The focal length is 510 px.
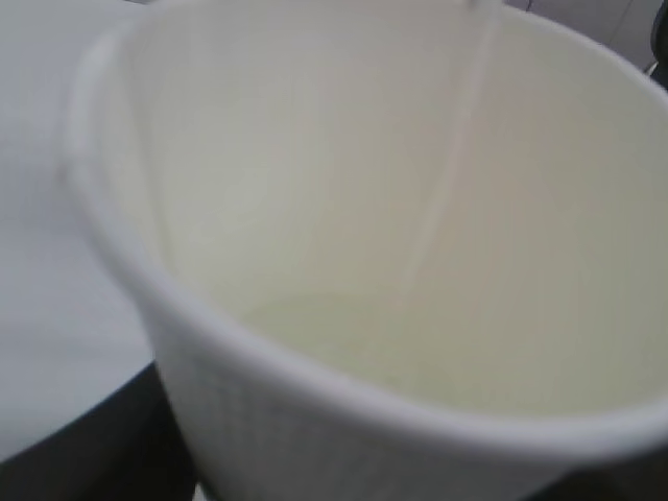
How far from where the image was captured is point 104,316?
247mm

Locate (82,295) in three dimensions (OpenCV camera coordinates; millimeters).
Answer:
(-123, 30, 254)

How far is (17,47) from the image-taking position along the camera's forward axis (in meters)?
0.416

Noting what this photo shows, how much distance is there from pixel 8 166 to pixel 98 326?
0.452 ft

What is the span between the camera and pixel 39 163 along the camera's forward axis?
0.320m

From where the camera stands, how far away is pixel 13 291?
247 millimetres

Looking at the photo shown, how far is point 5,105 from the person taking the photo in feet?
1.167

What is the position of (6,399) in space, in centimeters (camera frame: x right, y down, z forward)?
(-13.2, 6.7, 20.9)

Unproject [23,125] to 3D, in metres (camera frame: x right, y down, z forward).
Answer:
(-0.206, -0.072, 0.344)

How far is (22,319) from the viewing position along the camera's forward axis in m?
0.237

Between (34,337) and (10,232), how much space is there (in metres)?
0.074

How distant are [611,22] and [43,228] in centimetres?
108.1

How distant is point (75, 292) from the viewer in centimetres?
25.4

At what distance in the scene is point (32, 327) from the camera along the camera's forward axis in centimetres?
23.6

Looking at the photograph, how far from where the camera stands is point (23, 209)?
0.288m
